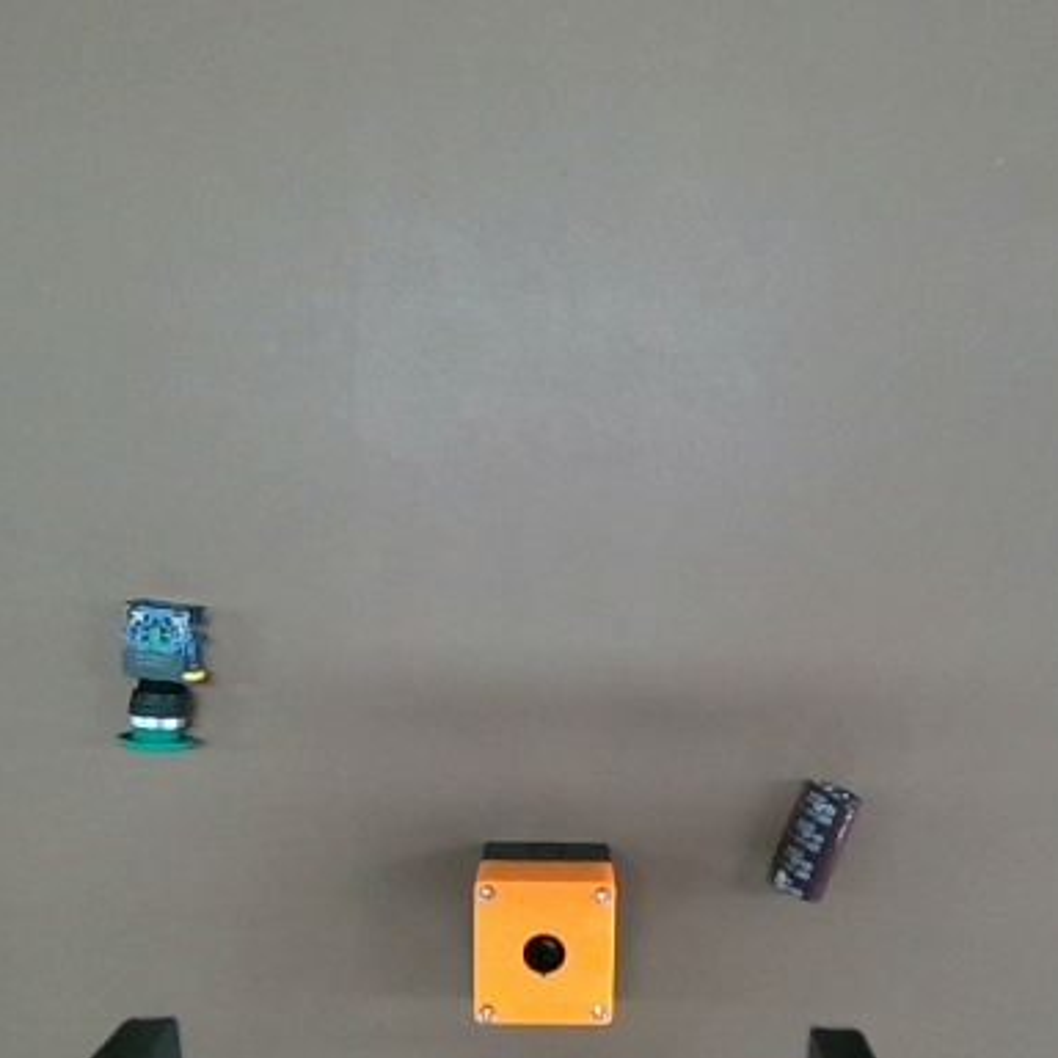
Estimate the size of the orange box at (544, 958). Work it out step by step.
Real span ≈ 9.4 cm
Opposite edges: (544, 844), (544, 1023)
Span in the image = 1023 - 844 = 179 px
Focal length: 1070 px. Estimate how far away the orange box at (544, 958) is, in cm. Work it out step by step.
Depth = focal length · real span / span in the image = 1070 · 9.4 / 179 = 56.2 cm
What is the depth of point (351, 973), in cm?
61.1
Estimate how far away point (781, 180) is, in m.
0.543
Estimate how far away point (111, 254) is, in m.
0.545
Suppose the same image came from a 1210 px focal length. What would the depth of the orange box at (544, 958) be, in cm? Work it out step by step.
Depth = focal length · real span / span in the image = 1210 · 9.4 / 179 = 63.5 cm
